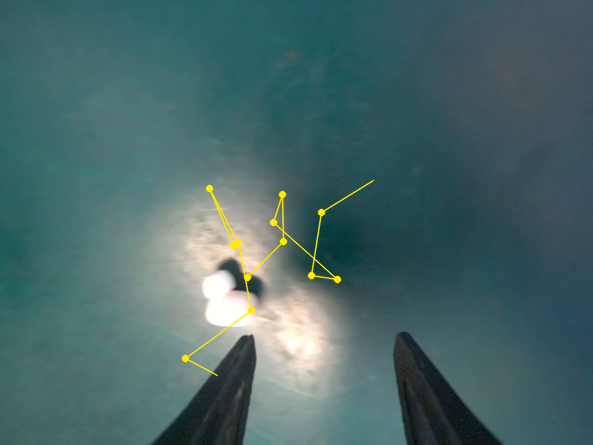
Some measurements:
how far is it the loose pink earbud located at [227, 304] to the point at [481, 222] About 125 millimeters.
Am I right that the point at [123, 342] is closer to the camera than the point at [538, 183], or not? No.
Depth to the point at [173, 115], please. About 111 millimeters.
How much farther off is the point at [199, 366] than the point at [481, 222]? About 24 millimeters.
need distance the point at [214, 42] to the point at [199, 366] About 143 millimeters.
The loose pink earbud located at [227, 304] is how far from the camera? About 120 millimeters.
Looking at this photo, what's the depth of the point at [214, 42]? About 103 millimeters.
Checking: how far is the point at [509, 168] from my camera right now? About 106 millimeters.
